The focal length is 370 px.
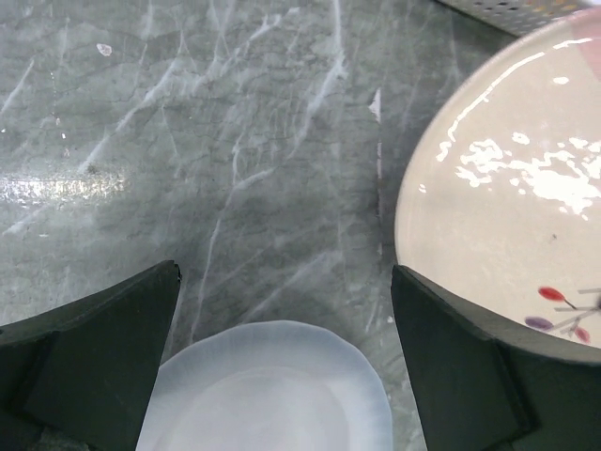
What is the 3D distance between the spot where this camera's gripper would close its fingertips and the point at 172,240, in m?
0.094

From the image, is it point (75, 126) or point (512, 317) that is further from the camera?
point (512, 317)

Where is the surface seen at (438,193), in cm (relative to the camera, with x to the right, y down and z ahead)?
(7.9, -2.0, 20.9)

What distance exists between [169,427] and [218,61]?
0.698 feet

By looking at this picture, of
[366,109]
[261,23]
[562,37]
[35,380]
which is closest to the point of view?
[35,380]

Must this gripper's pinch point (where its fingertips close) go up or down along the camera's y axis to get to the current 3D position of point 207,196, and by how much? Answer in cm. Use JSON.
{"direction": "up", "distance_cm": 3.6}

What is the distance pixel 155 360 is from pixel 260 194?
130mm

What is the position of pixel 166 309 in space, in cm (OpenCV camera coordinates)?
(-4.9, 3.0, 13.6)

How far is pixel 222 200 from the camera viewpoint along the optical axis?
0.225 meters

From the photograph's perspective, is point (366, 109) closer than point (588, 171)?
No

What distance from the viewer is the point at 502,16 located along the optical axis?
0.923 feet

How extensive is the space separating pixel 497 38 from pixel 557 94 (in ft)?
0.536

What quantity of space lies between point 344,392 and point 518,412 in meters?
0.202

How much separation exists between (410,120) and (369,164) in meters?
0.053

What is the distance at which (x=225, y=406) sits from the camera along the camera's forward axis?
228 mm

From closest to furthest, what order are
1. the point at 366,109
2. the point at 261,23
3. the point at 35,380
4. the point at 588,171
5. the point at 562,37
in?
the point at 35,380
the point at 562,37
the point at 588,171
the point at 261,23
the point at 366,109

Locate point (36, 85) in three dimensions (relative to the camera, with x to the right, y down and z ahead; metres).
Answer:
(-0.132, -0.072, 0.183)

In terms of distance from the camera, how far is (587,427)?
5.2 cm

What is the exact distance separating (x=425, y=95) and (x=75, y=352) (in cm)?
28.8

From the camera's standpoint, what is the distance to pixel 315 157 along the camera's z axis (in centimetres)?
25.1

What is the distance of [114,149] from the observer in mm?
199

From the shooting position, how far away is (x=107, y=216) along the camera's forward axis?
0.199m

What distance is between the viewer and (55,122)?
0.614 feet

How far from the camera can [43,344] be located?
72mm

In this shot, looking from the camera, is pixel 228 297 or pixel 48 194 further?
pixel 228 297

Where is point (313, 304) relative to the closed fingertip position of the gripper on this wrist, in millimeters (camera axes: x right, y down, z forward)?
(16, 36, 105)

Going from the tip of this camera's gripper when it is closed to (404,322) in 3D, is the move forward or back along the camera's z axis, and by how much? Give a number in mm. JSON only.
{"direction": "back", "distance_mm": 18}
